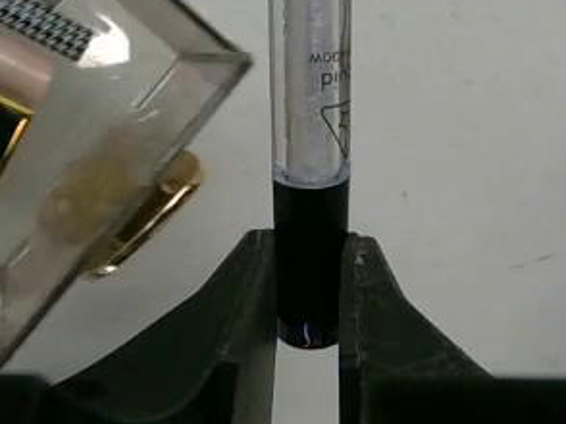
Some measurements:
**Question:** Estimate depth: the point at 441,132.
**Answer:** 336 millimeters or so.

**Question:** Compute the depth of the point at 153,270 in camera coordinates.
**Answer:** Close to 306 millimeters.

**Question:** Give me the depth of the point at 499,278.
**Answer:** Maybe 361 millimeters.

**Question:** Give me the depth of the point at 565,193.
**Answer:** I'd estimate 365 millimeters.

**Question:** I'd like the distance from the camera to the point at 522,89.
**Answer:** Estimated at 346 millimeters.

**Question:** Work out how far the point at 499,278 is from the point at 147,37.
**Answer:** Somewhere around 211 millimeters.

**Question:** For the point at 147,37 and the point at 114,369, which is farther from the camera?
**Answer:** The point at 147,37 lies farther out.

